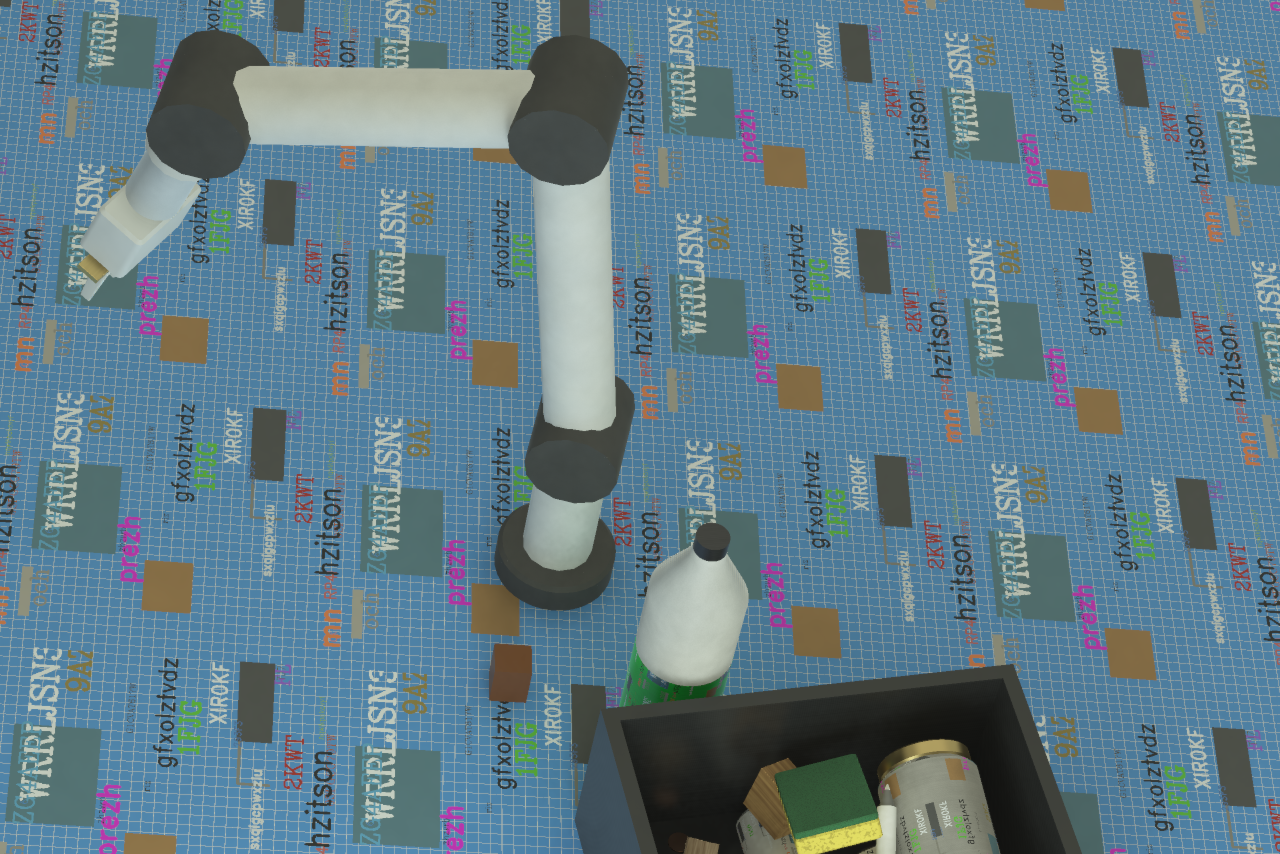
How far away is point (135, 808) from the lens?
11.263 feet

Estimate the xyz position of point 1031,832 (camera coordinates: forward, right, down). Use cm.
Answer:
(341.7, 34.3, 35.5)

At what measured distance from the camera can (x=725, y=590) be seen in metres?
3.349

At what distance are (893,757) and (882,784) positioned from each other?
1.01 inches

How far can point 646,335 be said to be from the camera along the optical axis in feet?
12.741

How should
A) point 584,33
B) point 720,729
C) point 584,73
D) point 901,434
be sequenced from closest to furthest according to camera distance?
point 584,73 < point 720,729 < point 901,434 < point 584,33

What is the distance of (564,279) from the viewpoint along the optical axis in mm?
3336

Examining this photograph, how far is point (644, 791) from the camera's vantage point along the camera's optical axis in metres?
3.458

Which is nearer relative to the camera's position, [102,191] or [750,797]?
[750,797]

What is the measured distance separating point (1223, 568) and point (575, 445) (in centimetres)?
71.5

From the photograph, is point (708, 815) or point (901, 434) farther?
point (901, 434)

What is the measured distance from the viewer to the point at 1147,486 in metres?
3.852

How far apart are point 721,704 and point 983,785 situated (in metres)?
0.289

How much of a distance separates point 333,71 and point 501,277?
69.1 centimetres

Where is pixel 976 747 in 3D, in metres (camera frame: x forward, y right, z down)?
(3.532, 0.305, 0.290)

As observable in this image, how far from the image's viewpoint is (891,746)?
3.496 m

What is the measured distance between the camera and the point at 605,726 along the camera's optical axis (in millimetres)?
3355
